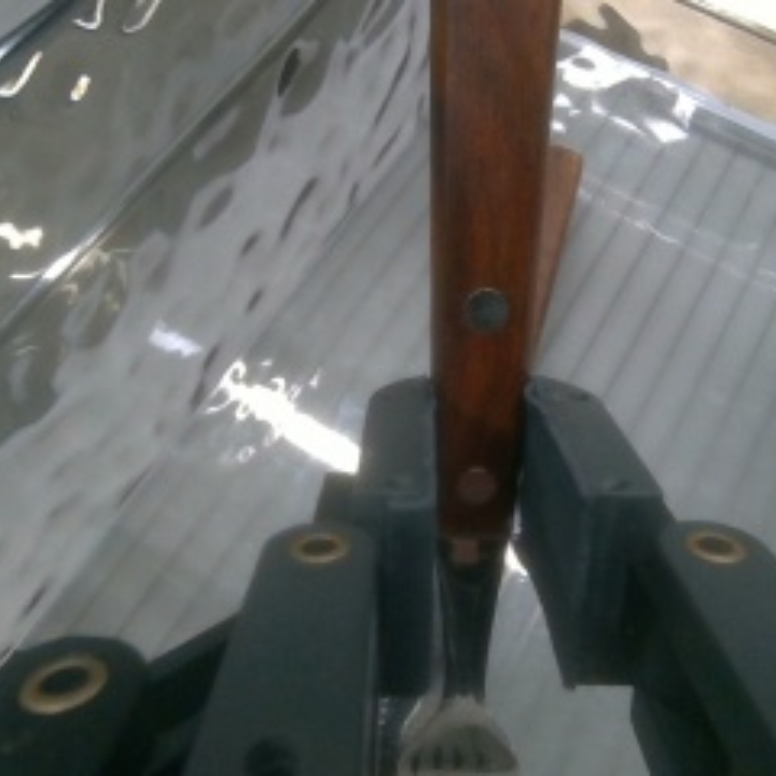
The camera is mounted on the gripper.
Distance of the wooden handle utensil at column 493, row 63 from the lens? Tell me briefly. Close to 9.0 centimetres.
